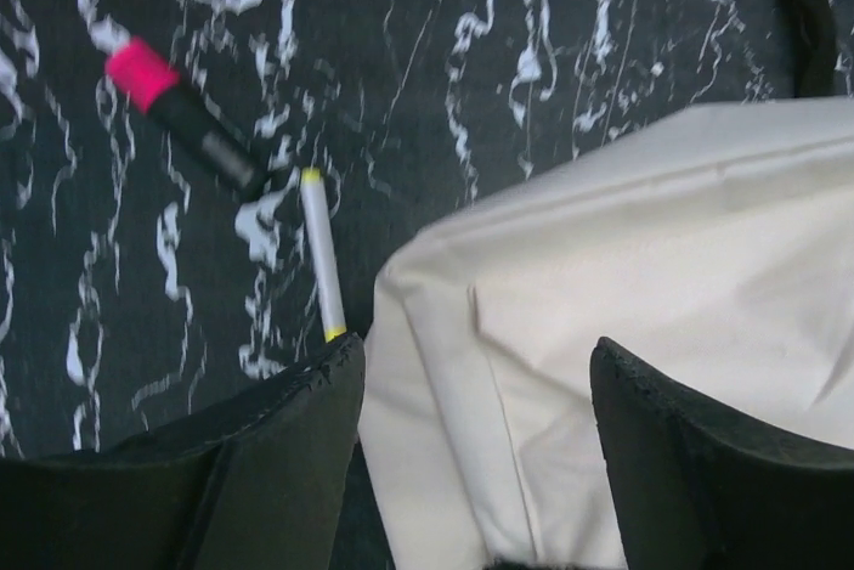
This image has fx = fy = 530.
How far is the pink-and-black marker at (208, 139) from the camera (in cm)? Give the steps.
Actual span ≈ 10.6 cm
Endpoints: (117, 52), (262, 190)
Apparent span = sqrt((262 - 117)^2 + (190 - 52)^2) = 200 px
Distance = focal length * actual span / apparent span = 530 * 10.6 / 200 = 28.1 cm
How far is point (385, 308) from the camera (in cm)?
25.2
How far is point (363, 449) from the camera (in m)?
0.280
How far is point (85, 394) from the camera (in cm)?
30.2
